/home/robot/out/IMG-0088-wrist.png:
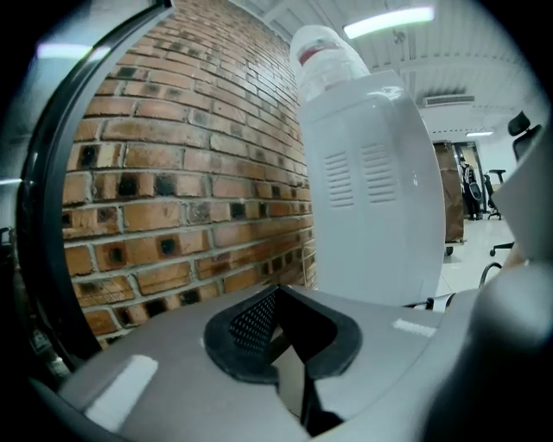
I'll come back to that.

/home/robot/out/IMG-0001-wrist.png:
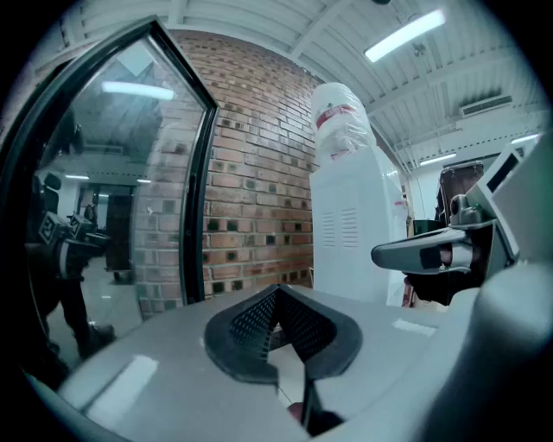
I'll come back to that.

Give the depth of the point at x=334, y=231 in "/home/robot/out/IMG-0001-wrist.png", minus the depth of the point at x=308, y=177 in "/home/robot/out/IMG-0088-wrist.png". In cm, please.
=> 10.6cm
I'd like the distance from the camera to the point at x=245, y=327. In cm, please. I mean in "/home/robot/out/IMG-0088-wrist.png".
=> 6.4cm
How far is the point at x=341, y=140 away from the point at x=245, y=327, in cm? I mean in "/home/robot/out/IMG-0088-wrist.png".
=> 33.5cm
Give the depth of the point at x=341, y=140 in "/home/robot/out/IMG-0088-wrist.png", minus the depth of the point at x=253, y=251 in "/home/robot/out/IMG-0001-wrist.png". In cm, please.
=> -28.8cm
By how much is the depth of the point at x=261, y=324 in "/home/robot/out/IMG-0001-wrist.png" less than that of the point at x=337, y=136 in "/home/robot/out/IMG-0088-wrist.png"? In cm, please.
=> 16.3cm
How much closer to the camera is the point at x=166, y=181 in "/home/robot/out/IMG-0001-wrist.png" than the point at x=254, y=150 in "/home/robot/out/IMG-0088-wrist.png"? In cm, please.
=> 14.4cm
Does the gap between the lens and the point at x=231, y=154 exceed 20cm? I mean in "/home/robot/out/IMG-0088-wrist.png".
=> Yes
